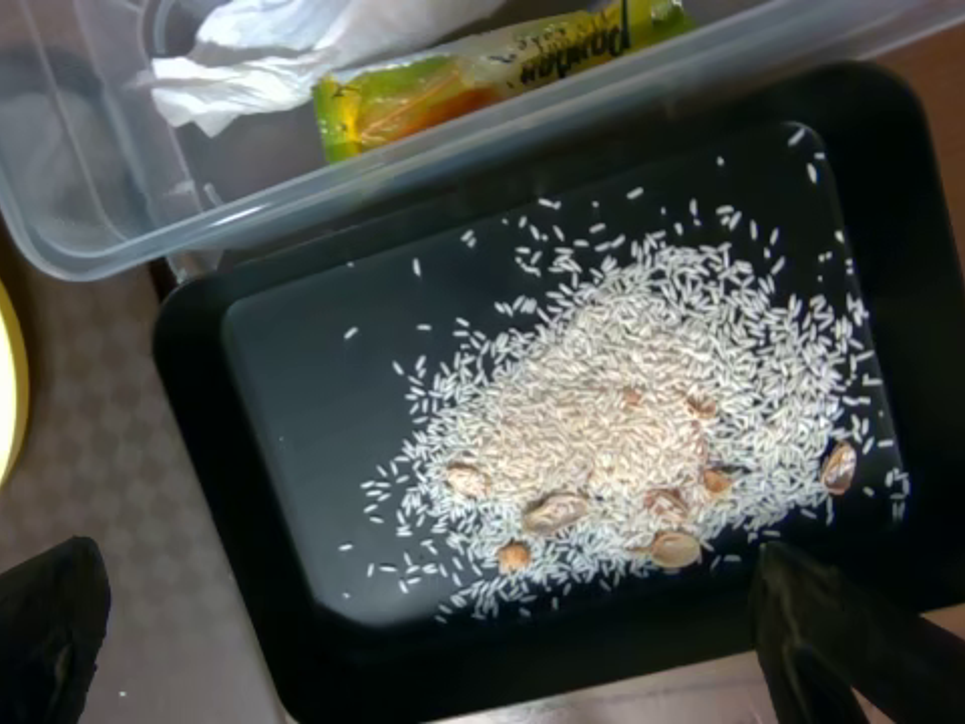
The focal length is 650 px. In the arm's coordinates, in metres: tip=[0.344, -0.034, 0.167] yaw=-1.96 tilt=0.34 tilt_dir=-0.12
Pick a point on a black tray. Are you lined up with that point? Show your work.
Black tray: pixel (366, 666)
Going straight down, the gripper lands at: (461, 400)
Gap right in the picture ≈ -0.039 m
Gap up in the picture ≈ -0.120 m
Picture right, in the arm's axes = (cos(yaw), sin(yaw)) = (cos(-1.96), sin(-1.96)) = (-0.379, -0.925)
Picture up, in the arm's axes = (-sin(yaw), cos(yaw)) = (0.925, -0.379)
Move = gap right · picture right + gap up · picture up = -0.039 · (-0.379, -0.925) + (-0.120) · (0.925, -0.379) = (-0.096, 0.082) m
New position = tip + move = (0.344, -0.034) + (-0.096, 0.082) = (0.248, 0.048) m
Length of the move = √((-0.096)² + 0.082²) = 0.126 m
Lined up (within 0.02 m)? 0.126 ≥ 0.02, so no
